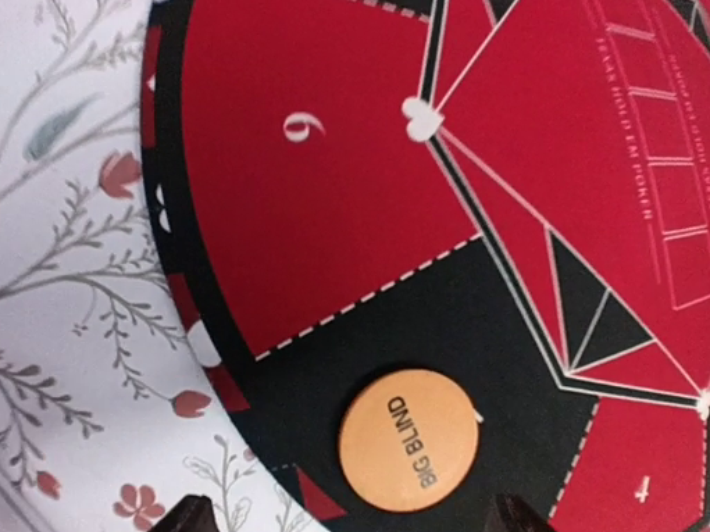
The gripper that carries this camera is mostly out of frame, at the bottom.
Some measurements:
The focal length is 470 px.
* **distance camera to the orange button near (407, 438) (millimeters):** 147
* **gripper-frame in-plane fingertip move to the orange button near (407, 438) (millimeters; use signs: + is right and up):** [+18, -22]
